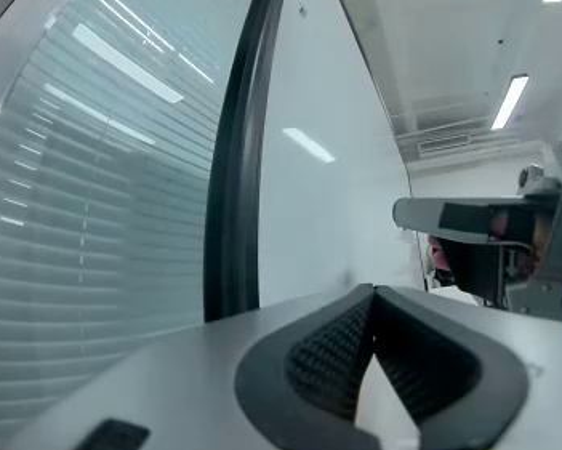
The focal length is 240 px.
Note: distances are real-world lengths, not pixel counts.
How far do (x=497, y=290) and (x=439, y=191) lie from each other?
14.876 feet

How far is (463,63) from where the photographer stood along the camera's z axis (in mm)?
1971

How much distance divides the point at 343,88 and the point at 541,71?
13.205 ft

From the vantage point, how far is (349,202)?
25.9 centimetres

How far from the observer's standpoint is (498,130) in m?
2.869

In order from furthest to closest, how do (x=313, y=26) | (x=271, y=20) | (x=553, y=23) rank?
1. (x=553, y=23)
2. (x=313, y=26)
3. (x=271, y=20)

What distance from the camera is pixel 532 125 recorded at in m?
2.599

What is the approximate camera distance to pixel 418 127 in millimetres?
3465

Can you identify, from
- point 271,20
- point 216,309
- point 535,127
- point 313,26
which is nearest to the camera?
point 216,309

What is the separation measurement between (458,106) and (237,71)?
420.8 cm

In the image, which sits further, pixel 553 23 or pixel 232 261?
pixel 553 23

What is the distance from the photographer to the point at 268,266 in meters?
0.130

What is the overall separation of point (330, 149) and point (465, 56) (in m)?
3.316

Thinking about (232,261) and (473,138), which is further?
(473,138)

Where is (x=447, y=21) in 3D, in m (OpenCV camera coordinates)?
(1.582, -2.106, 1.504)

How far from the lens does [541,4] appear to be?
0.773m

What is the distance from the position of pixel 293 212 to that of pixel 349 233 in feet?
0.359

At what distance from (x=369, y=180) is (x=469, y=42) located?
305.9 cm

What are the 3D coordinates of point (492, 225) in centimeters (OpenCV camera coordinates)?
(14.6, 0.8, 12.9)

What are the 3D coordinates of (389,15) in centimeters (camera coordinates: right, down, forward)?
(93.1, -208.2, 165.0)

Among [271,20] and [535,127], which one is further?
[535,127]

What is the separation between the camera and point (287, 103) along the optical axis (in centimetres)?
15.7

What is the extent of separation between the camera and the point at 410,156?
386.5 cm
